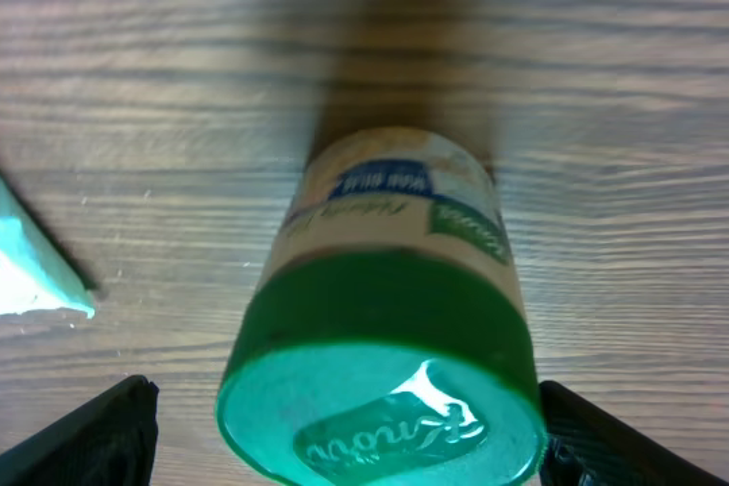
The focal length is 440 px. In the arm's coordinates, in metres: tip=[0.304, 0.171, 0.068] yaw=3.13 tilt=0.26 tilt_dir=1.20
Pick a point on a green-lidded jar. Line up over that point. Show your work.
Green-lidded jar: at (380, 390)
Going straight down, the gripper lands at: (352, 401)
Error right in the picture ≈ 0.006 m
Error up in the picture ≈ 0.015 m
Picture right, in the arm's axes = (cos(yaw), sin(yaw)) = (cos(3.13), sin(3.13)) = (-1.000, 0.012)
Picture up, in the arm's axes = (-sin(yaw), cos(yaw)) = (-0.012, -1.000)
Move = error right × picture right + error up × picture up = 0.006 × (-1.000, 0.012) + 0.015 × (-0.012, -1.000) = (-0.006, -0.015) m
New position = tip + move = (0.304, 0.171) + (-0.006, -0.015) = (0.298, 0.156) m
Length of the move = √((-0.006)² + (-0.015)²) = 0.016 m
Already lined up (within 0.02 m)? 0.016 < 0.02, so yes
